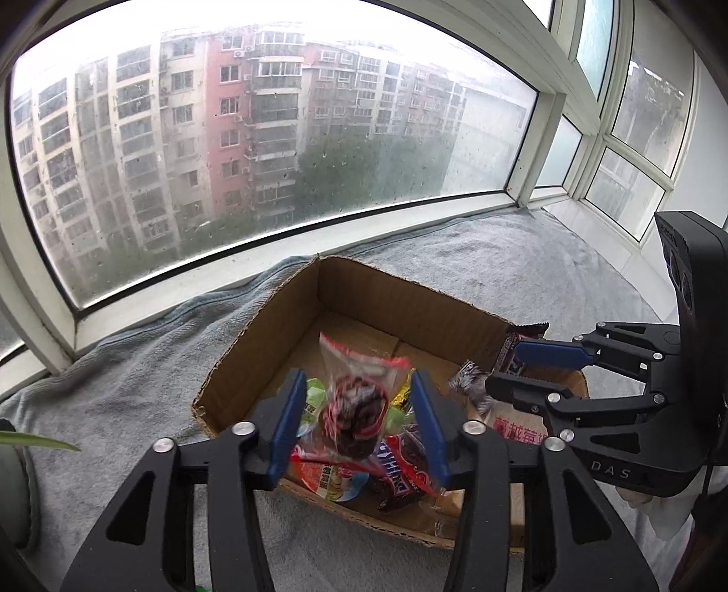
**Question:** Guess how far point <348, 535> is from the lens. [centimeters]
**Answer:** ~13.7 cm

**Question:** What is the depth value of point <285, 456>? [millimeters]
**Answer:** ~71 mm

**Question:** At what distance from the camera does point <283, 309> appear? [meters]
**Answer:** ~0.205 m

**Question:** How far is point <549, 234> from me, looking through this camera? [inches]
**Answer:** ~20.6 in

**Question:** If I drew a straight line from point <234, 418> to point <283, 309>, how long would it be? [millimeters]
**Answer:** ~88 mm

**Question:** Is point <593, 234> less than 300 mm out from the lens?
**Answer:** nope

